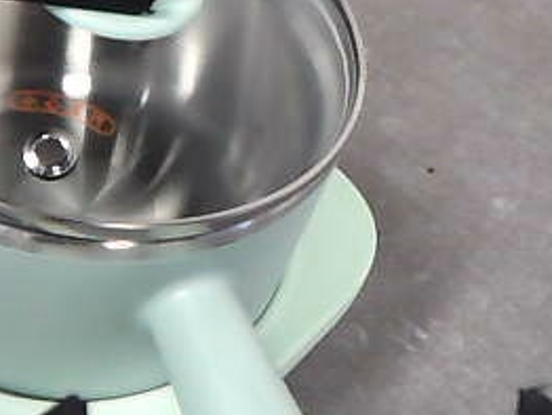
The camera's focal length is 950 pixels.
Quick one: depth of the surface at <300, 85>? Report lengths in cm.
31.1 centimetres.

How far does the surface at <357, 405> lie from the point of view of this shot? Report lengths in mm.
391 millimetres.

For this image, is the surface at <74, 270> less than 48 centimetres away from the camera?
Yes.

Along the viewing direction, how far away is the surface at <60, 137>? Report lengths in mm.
324 millimetres.

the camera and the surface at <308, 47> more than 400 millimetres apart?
No.

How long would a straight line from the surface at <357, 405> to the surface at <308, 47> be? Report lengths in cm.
15.8 centimetres.

